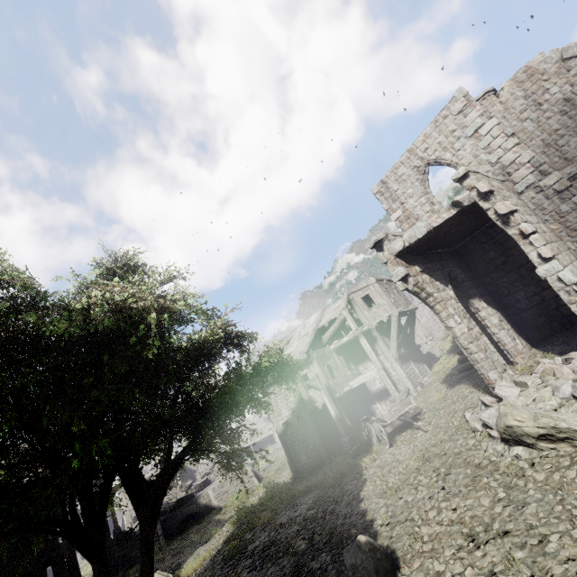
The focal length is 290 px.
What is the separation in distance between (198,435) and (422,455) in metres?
6.95

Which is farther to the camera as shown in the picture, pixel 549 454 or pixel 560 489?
pixel 549 454

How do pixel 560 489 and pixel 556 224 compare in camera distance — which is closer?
pixel 560 489

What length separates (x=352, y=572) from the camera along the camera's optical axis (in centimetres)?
524

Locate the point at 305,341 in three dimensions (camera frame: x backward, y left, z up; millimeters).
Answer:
(-18922, -1094, -3459)

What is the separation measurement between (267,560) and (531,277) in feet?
47.9

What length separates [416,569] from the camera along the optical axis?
5297 millimetres

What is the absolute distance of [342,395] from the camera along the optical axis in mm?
17906

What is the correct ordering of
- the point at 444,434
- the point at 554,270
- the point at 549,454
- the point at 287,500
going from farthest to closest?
the point at 287,500
the point at 444,434
the point at 554,270
the point at 549,454

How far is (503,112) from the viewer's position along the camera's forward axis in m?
12.2

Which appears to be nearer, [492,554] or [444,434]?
[492,554]

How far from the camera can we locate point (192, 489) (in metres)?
27.7

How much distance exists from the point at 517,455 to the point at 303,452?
14210 mm

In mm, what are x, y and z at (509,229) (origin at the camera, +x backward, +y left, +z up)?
(-8711, -6683, 1783)

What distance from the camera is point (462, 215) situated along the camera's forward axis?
10.1 meters

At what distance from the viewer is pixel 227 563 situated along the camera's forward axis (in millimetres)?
11211

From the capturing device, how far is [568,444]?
557 cm

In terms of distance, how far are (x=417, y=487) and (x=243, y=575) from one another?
21.4ft

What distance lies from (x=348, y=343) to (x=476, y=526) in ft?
53.0

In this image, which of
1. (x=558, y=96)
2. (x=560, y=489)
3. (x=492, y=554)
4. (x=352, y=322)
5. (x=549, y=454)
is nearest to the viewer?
(x=492, y=554)

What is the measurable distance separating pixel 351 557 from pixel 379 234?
915 cm

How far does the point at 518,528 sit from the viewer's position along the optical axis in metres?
4.77

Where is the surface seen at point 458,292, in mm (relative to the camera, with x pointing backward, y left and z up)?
(-12344, -7271, -174)
